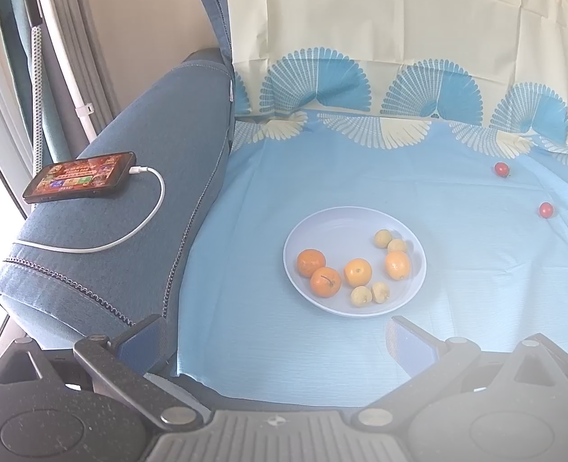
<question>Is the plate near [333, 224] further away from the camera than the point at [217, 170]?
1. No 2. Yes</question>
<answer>1</answer>
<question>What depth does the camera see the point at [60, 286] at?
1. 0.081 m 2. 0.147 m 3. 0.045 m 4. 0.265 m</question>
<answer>4</answer>
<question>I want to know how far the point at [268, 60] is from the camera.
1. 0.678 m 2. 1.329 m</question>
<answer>1</answer>
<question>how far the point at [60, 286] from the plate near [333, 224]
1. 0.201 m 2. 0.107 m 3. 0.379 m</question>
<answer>3</answer>
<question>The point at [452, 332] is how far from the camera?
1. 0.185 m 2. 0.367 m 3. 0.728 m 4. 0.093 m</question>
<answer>2</answer>
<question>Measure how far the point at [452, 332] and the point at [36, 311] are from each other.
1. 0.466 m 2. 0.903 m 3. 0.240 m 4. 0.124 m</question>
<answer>1</answer>
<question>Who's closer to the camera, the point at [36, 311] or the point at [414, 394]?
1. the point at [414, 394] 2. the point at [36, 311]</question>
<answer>1</answer>
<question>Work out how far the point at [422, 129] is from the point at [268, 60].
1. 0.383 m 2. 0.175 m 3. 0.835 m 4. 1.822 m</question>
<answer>1</answer>
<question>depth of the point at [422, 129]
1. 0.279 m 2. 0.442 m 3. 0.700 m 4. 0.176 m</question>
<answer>3</answer>
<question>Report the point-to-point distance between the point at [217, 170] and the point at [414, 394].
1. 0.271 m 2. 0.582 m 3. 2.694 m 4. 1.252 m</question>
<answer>2</answer>
